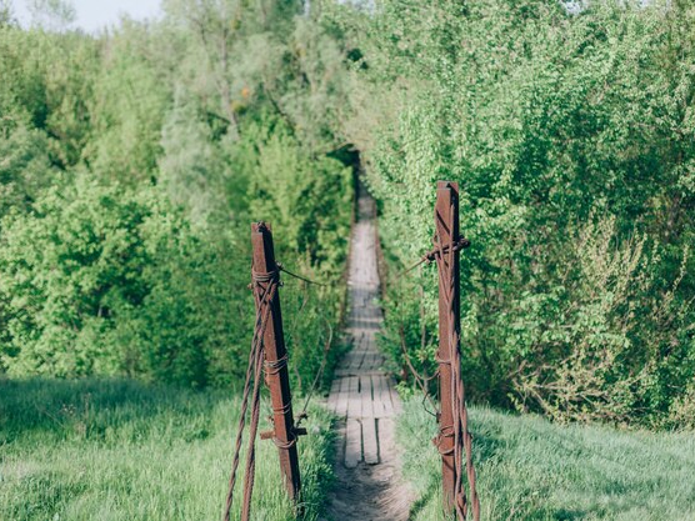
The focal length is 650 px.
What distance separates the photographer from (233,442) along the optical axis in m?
7.66

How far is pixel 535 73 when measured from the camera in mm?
10656

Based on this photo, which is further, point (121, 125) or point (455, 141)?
point (121, 125)

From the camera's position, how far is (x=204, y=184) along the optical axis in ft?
92.1

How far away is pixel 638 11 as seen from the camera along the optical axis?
532 inches

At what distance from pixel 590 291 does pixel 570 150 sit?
2.89m

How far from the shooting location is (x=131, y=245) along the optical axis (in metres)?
19.0

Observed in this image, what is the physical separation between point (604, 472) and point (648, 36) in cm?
807

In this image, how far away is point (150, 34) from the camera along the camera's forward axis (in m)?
36.6

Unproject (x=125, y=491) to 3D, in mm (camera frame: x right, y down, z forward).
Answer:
(-2093, 2182, 6146)

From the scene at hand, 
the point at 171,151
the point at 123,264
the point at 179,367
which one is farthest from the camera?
the point at 171,151

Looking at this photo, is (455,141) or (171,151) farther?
(171,151)

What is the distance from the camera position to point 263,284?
5300mm

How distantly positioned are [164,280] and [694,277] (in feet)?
42.3

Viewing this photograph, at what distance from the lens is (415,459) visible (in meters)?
7.31

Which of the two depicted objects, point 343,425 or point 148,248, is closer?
point 343,425

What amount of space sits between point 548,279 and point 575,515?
254 inches

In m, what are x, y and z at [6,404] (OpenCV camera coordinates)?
(-5.04, 2.13, 9.67)

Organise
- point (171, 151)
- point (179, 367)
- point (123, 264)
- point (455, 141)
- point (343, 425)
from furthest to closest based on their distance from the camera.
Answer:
point (171, 151), point (123, 264), point (179, 367), point (455, 141), point (343, 425)

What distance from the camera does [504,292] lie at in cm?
1186

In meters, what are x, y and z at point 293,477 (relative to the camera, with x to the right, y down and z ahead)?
(-0.49, 1.97, 5.88)

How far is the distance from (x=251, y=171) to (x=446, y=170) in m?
18.2

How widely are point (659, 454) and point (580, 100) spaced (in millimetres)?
6465
